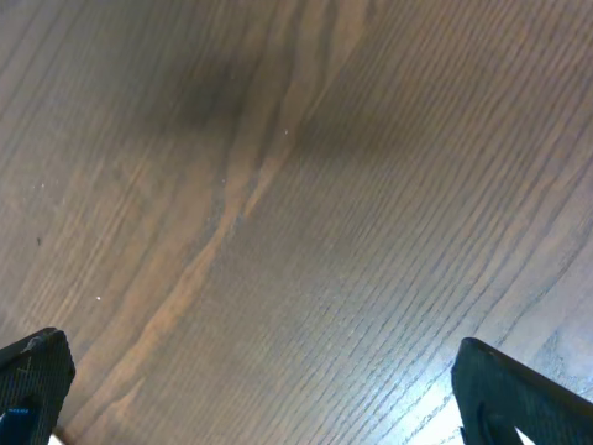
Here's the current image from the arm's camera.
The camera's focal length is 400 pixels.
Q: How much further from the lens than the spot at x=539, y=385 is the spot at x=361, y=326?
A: ~0.181 metres
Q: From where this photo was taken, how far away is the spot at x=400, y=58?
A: ~0.245 metres
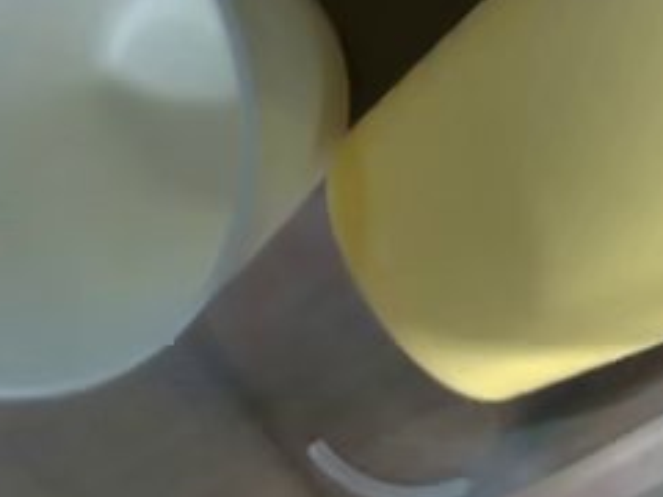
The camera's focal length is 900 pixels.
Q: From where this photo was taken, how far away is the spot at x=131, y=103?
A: ~0.204 metres
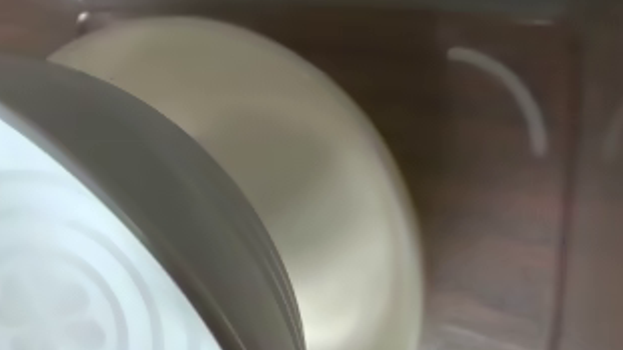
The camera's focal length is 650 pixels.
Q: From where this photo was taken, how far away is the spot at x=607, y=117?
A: ~0.175 metres
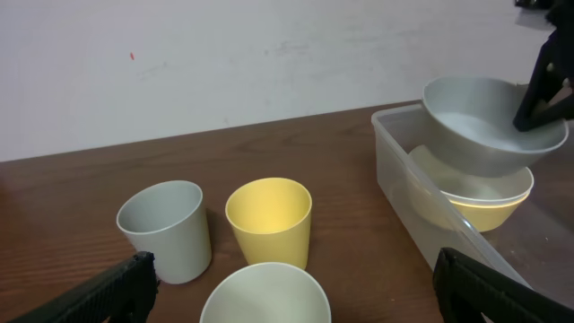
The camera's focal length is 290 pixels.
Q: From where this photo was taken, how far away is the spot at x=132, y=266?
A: ~0.083 metres
